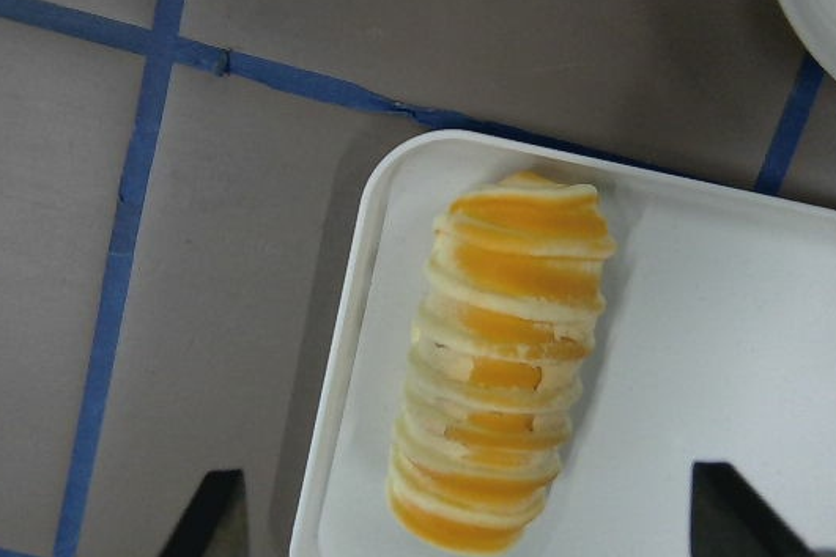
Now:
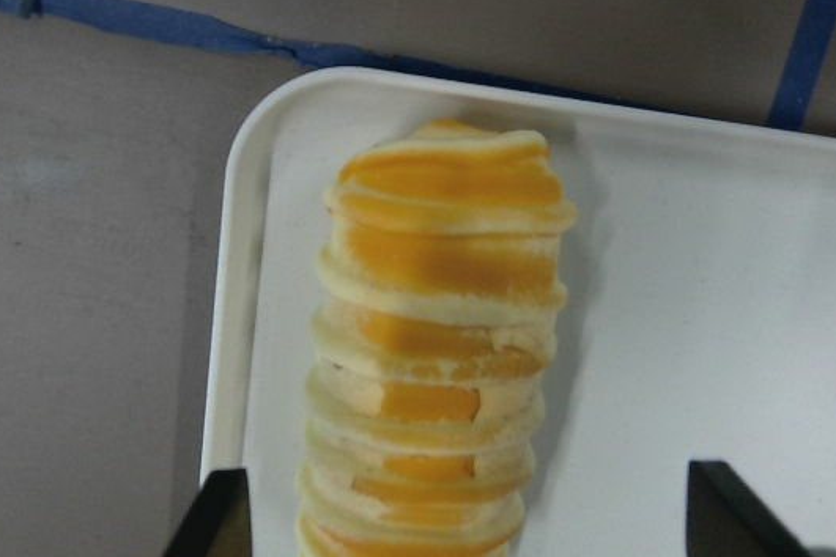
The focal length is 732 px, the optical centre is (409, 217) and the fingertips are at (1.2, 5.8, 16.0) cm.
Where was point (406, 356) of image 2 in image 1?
[494, 339]
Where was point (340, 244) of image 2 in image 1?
[449, 257]
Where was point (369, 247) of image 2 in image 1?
[472, 260]
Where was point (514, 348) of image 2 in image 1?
[568, 339]
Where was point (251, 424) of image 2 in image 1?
[352, 391]
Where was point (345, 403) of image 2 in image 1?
[443, 372]
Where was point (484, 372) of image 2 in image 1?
[547, 354]
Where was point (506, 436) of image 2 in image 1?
[557, 402]
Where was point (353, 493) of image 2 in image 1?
[443, 438]
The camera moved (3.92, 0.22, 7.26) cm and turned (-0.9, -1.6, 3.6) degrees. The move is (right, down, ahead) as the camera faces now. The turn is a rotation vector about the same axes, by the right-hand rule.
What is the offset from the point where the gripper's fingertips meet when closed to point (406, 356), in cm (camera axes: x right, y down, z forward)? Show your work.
Match in image 1: (494, 339)
Lens distortion: small
Without the rotation = (494, 339) rotated by (0.9, 1.6, -3.6) degrees = (522, 321)
Disparity in x = 522 - 406 = 116 px
Pixels from centre = 522 - 409 = 113 px
Depth = (focal length × move right - pixels from centre × move ahead) / disparity = (732 × 3.92 - 113 × 7.26) / 116 = (2869.44 - 820.38) / 116 = 2049.06 / 116 = 17.7 cm
Right of the camera = (x - centre x) × depth / focal length = (406 - 409) × 17.7 / 732 = -0.1 cm
Down from the camera = (y - centre y) × depth / focal length = (356 - 217) × 17.7 / 732 = 3.4 cm
Offset = (right, down, depth) - fingertips = (-0.1, 3.4, 17.7) - (1.2, 5.8, 16.0) = (-1.3, -2.4, 1.7) cm
Between the fingers? no
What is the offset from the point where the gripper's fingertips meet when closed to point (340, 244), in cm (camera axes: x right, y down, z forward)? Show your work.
Match in image 1: (449, 257)
Lens distortion: small
Without the rotation = (449, 257) rotated by (0.9, 1.6, -3.6) degrees = (472, 242)
Disparity in x = 472 - 340 = 132 px
Pixels from centre = 472 - 409 = 63 px
Depth = (focal length × move right - pixels from centre × move ahead) / disparity = (732 × 3.92 - 63 × 7.26) / 132 = (2869.44 - 457.38) / 132 = 2412.06 / 132 = 18.3 cm
Right of the camera = (x - centre x) × depth / focal length = (340 - 409) × 18.3 / 732 = -1.7 cm
Down from the camera = (y - centre y) × depth / focal length = (244 - 217) × 18.3 / 732 = 0.7 cm
Offset = (right, down, depth) - fingertips = (-1.7, 0.7, 18.3) - (1.2, 5.8, 16.0) = (-2.9, -5.1, 2.3) cm
Between the fingers? no
